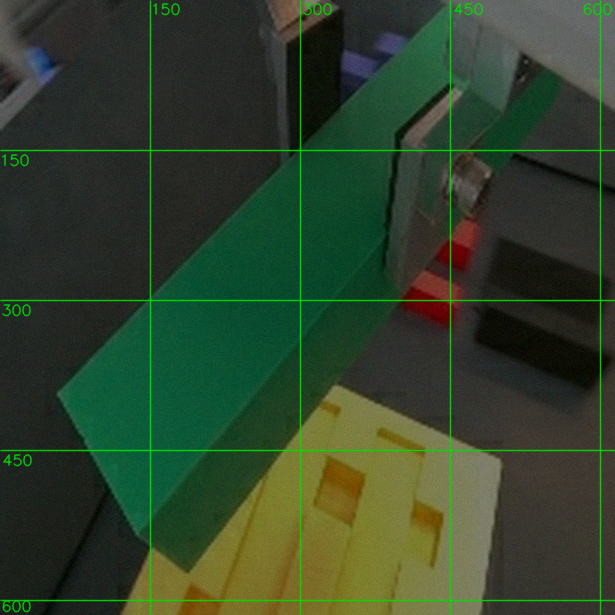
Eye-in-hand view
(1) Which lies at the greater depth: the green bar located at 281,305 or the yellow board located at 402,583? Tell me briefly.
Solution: The farther one is the yellow board.
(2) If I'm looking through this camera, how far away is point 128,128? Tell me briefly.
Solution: Looks like 46.1 cm.
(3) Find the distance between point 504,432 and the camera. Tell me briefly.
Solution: About 43.4 cm.
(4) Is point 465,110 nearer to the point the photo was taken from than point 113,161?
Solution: Yep
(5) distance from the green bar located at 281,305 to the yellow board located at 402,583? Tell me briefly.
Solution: Close to 25.5 cm.
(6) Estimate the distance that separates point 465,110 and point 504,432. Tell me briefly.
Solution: 37.1 cm
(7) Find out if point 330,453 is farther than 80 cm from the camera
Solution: Nope
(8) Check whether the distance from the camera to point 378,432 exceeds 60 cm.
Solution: Nope
